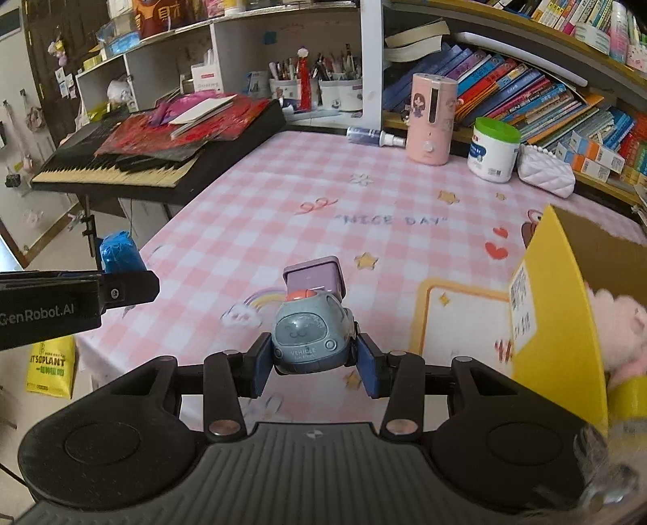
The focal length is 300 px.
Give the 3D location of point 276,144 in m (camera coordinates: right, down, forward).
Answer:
(-0.076, -0.263, 0.605)

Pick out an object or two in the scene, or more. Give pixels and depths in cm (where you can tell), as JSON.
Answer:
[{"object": "pink dispenser", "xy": [430, 117], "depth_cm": 44.9}, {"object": "grey-blue toy truck", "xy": [311, 335], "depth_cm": 11.8}, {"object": "small spray bottle", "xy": [374, 135], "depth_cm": 56.2}, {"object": "keyboard", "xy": [119, 173], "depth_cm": 56.8}, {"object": "pink plush", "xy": [618, 331]}, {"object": "green lid", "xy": [498, 129], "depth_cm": 42.7}]

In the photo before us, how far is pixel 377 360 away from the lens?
0.320 feet

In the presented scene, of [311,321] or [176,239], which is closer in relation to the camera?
[311,321]

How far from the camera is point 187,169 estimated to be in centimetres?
52.1

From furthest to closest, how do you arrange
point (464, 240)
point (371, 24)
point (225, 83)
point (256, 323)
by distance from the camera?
point (225, 83), point (371, 24), point (464, 240), point (256, 323)

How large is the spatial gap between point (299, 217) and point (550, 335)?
334mm

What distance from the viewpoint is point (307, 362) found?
0.387 ft

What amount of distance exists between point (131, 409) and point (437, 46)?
0.683 meters

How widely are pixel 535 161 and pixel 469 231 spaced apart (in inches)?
10.41

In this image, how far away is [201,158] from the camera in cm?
52.5

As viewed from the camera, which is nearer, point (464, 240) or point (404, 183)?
point (464, 240)

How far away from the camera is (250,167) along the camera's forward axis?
1.751ft

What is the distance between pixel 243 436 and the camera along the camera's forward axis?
0.182 ft

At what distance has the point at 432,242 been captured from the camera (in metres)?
0.365

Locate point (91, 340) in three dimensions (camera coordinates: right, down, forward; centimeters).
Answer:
(-26.0, 8.6, 27.9)

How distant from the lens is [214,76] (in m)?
0.712

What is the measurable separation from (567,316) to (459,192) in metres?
0.337
